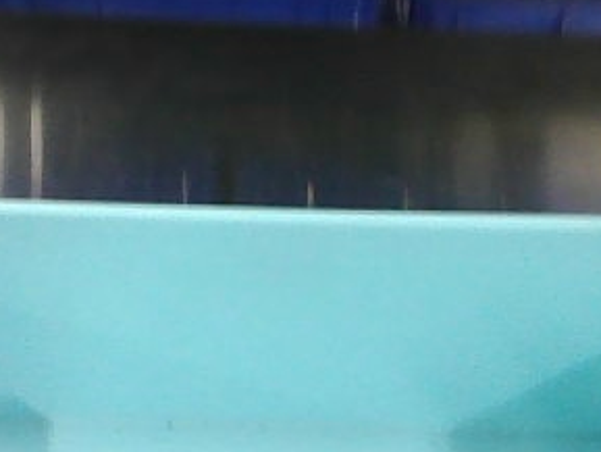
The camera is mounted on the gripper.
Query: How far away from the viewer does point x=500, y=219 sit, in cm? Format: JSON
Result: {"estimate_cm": 29.8}
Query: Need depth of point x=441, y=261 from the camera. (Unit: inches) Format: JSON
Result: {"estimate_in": 11.9}
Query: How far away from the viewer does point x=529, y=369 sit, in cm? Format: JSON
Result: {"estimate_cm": 34.0}
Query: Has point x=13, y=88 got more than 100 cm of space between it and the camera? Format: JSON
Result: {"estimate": false}
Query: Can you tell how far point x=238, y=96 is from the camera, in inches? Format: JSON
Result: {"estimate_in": 19.0}
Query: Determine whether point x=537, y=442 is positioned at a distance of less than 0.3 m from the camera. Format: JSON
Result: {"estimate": false}
